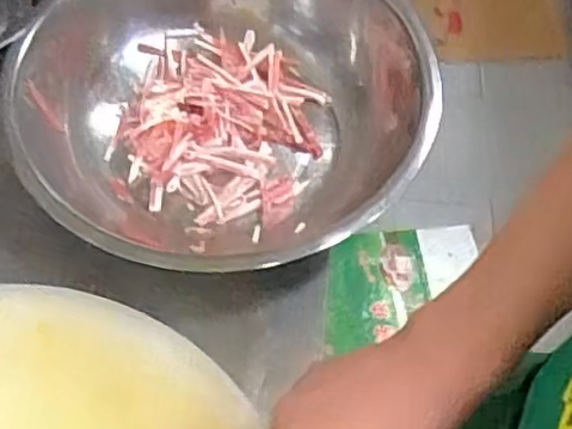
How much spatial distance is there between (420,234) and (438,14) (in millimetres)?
839

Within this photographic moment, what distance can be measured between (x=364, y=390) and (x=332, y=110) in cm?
42.5

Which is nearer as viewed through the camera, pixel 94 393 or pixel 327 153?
pixel 94 393

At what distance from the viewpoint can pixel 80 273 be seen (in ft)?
2.594

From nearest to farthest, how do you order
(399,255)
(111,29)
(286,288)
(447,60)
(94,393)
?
(94,393)
(286,288)
(111,29)
(399,255)
(447,60)

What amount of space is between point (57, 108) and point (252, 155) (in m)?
0.190

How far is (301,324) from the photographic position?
69.2 cm

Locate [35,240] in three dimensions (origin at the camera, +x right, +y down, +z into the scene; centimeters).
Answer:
(-25.2, 2.6, 77.9)

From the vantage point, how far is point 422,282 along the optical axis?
1.674 meters

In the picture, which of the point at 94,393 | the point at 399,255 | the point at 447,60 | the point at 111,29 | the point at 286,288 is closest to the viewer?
the point at 94,393

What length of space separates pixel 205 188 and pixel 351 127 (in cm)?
16.4

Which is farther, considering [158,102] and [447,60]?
[447,60]

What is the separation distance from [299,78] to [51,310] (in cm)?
37.0

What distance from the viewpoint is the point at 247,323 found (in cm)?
67.9

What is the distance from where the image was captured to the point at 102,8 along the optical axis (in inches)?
29.77

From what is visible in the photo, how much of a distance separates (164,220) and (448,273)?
1.073m

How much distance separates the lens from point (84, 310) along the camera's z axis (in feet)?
1.959

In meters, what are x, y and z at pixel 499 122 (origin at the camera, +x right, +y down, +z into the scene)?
(0.590, -0.254, 2.166)

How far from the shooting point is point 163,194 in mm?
730

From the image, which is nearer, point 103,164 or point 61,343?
point 61,343

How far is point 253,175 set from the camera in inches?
28.81

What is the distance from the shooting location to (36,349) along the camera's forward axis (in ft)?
1.891

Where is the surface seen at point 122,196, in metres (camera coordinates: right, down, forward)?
(-0.154, -0.017, 0.733)
